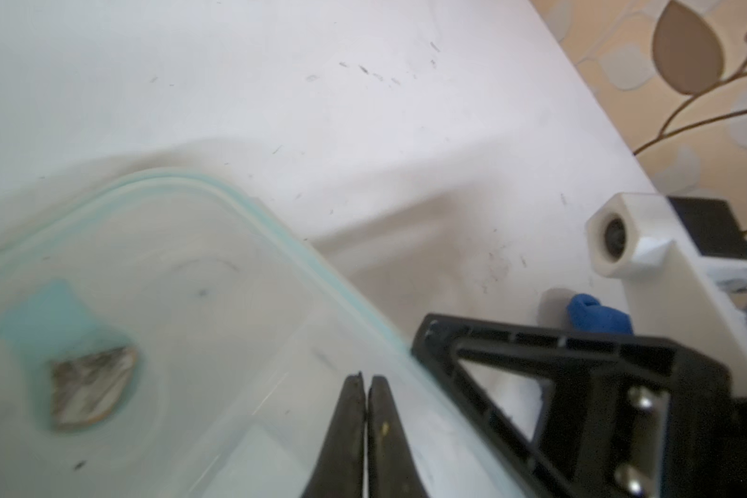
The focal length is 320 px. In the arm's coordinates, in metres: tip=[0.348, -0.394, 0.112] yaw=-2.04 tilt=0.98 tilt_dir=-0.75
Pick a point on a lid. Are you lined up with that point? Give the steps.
Lid: pixel (186, 294)
Where the gripper would land, going straight down: (303, 387)
Offset right in the picture: about -0.066 m
Offset up in the picture: about 0.041 m
Picture right, in the arm's axes = (cos(yaw), sin(yaw)) = (cos(-2.04), sin(-2.04)) = (-0.452, -0.892)
Picture up, in the arm's axes = (-sin(yaw), cos(yaw)) = (0.892, -0.452)
Move = offset right * picture right + offset up * picture up = -0.066 * (-0.452, -0.892) + 0.041 * (0.892, -0.452) = (0.066, 0.040) m
Target = tip + move = (0.348, -0.394) + (0.066, 0.040) = (0.414, -0.354) m
Length of the move = sqrt(0.066^2 + 0.040^2) = 0.077 m
Lined up (within 0.02 m)? 0.077 >= 0.02, so no
